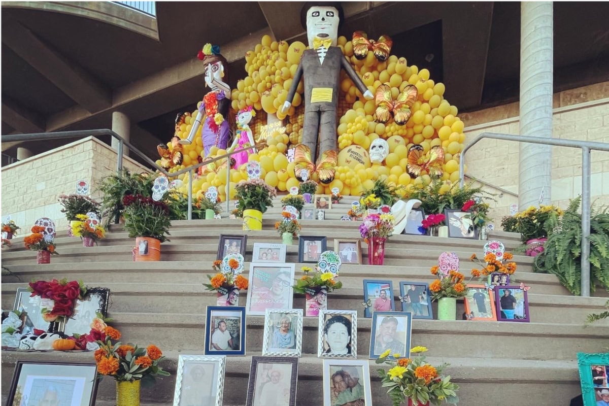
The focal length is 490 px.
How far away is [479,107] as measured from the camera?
12516mm

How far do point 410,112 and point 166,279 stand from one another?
6949 mm

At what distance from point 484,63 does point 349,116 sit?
3.96 metres

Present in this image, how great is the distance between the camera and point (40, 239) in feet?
14.6

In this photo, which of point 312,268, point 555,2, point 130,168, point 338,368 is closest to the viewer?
point 338,368

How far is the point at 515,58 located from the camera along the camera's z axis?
11781 mm

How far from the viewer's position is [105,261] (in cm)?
439

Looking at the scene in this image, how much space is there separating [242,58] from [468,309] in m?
9.77

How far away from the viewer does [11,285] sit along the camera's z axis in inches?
148

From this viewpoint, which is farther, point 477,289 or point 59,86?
point 59,86

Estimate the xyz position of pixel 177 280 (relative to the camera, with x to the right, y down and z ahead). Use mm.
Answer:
(-1007, 613, 3846)

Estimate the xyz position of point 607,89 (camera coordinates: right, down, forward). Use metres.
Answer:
(6.76, -2.53, 10.84)

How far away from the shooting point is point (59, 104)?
1506 cm

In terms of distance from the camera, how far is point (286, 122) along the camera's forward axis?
10.5 meters

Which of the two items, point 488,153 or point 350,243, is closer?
point 350,243

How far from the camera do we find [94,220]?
4938 mm

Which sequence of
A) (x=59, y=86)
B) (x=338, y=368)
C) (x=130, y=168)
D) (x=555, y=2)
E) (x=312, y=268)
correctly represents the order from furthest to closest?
(x=59, y=86)
(x=555, y=2)
(x=130, y=168)
(x=312, y=268)
(x=338, y=368)

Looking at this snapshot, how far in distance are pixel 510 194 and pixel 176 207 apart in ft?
18.7

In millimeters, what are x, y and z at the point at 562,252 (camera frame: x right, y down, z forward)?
(2061, 399, 3879)

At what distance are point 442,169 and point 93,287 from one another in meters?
7.29

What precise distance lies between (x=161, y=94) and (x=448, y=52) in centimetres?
756

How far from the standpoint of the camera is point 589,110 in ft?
28.0
